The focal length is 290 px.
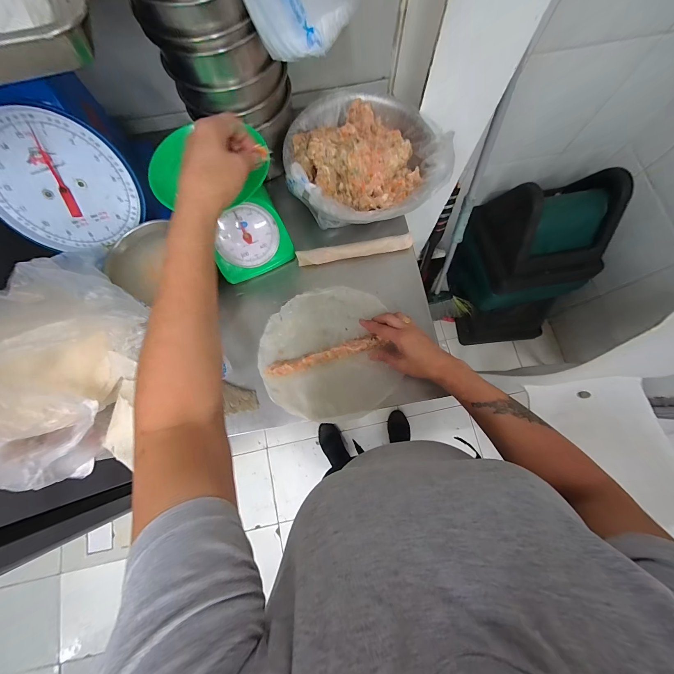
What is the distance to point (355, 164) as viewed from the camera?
473 mm

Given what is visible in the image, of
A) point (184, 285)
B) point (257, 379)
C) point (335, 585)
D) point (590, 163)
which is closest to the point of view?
point (335, 585)

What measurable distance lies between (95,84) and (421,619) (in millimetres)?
884

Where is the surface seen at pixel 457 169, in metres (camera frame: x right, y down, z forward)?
(0.284, -0.393, 0.675)

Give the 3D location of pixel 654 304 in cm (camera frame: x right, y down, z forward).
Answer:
(112.3, -11.5, 101.7)

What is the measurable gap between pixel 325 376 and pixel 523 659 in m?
0.37

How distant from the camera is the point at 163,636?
0.475ft

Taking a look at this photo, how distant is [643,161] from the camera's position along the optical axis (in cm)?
91.2

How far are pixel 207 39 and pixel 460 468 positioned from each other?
1.935 ft

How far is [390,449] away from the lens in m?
0.37

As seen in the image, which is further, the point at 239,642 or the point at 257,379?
the point at 257,379

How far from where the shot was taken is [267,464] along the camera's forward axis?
4.250 ft

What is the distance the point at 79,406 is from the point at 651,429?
1299mm

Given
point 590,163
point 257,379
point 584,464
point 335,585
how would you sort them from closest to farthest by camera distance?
1. point 335,585
2. point 584,464
3. point 257,379
4. point 590,163

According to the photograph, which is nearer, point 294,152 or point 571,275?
point 294,152

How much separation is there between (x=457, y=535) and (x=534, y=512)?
0.207 feet

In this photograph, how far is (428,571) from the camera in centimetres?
18.8

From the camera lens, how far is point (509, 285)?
1.03 m

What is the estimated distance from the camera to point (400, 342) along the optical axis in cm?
43.2

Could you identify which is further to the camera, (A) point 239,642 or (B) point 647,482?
(B) point 647,482

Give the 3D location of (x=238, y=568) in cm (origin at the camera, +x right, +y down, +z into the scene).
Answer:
(-6.2, 14.5, 18.0)

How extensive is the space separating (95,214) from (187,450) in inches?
18.11

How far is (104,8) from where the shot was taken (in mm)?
482
